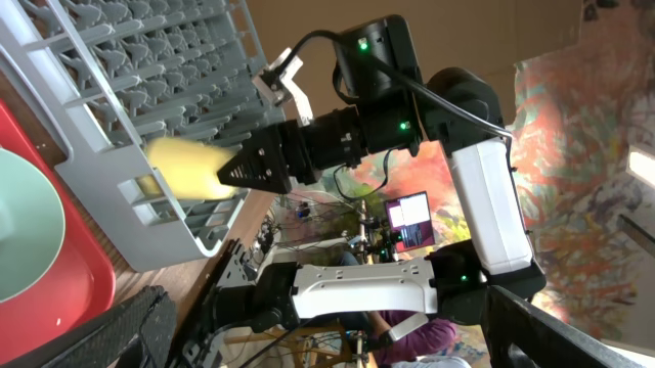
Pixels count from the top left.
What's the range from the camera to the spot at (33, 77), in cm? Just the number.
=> 28.9
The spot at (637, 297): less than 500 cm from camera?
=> yes
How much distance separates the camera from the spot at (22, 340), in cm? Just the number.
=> 28.1
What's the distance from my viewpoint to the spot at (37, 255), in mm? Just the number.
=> 275
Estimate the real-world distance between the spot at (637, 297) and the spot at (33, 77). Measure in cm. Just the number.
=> 418.1
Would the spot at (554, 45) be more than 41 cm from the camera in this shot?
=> yes
